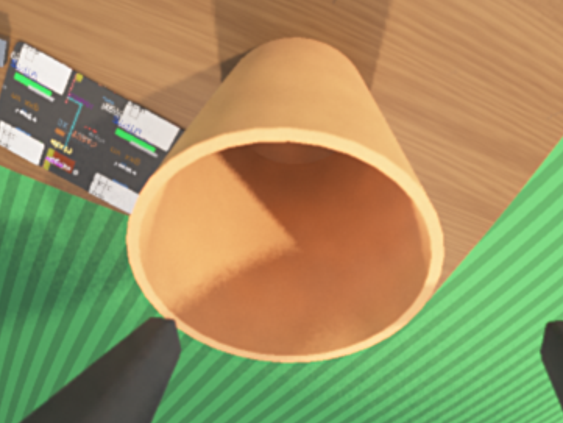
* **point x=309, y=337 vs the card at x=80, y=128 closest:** point x=309, y=337
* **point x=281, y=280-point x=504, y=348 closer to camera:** point x=281, y=280
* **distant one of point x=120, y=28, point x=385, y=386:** point x=385, y=386
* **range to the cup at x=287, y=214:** 19.2 cm
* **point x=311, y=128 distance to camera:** 10.5 cm
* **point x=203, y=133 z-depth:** 11.3 cm
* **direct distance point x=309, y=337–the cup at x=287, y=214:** 5.3 cm
